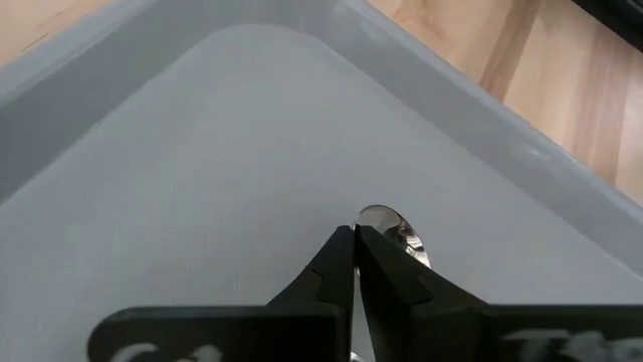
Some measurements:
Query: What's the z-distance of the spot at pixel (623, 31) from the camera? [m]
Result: 0.275 meters
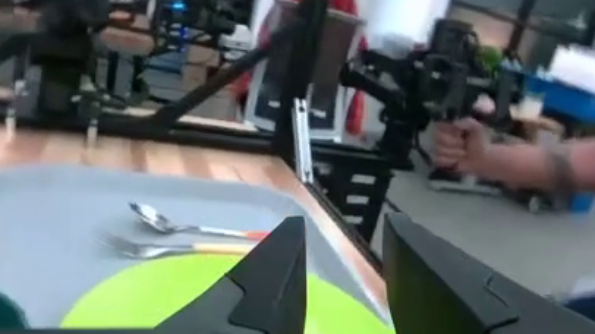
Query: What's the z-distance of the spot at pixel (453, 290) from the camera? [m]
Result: 0.069 meters
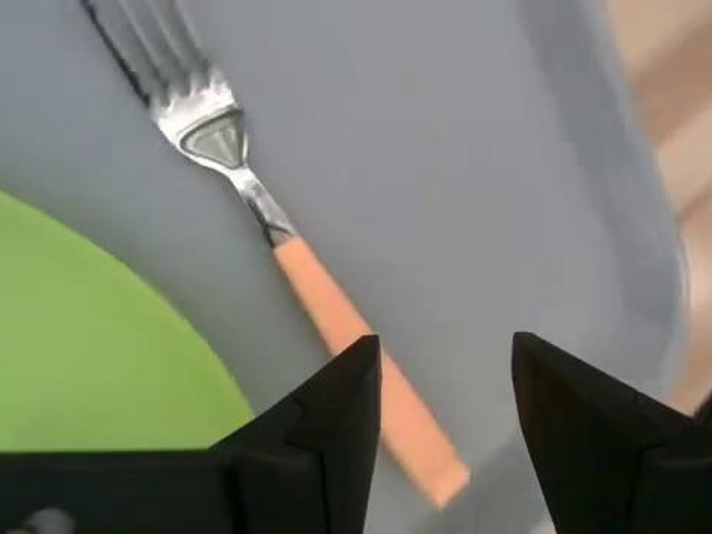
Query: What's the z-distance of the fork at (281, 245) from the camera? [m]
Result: 0.161 meters
